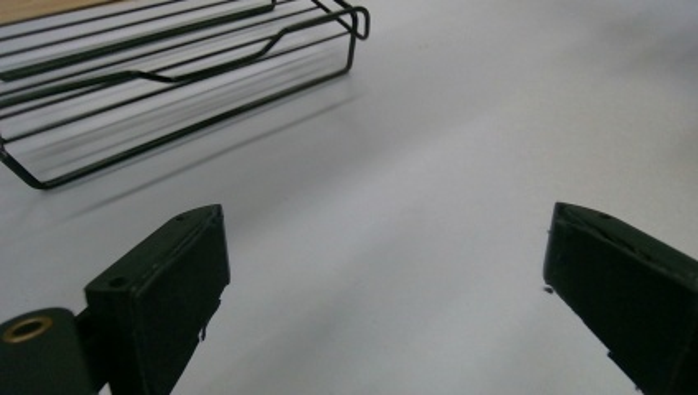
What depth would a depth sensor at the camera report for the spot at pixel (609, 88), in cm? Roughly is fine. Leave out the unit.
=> 28
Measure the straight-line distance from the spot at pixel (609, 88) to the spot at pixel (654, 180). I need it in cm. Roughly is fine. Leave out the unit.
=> 9
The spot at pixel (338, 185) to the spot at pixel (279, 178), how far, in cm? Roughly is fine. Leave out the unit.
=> 3
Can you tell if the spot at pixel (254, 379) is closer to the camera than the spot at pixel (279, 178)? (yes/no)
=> Yes
